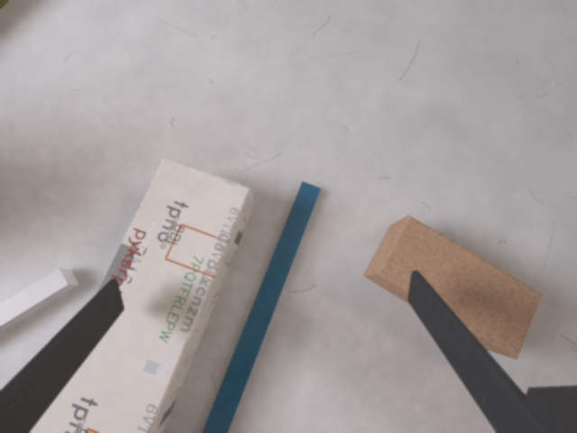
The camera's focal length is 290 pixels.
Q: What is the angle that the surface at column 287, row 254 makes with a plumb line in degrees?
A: About 90°.
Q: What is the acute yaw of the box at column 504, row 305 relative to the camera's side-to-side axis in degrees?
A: About 32°.
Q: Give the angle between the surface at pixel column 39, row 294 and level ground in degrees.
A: About 1°.
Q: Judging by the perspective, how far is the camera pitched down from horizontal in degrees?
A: About 77°.
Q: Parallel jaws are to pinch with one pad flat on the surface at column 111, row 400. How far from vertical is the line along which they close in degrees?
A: About 0°.
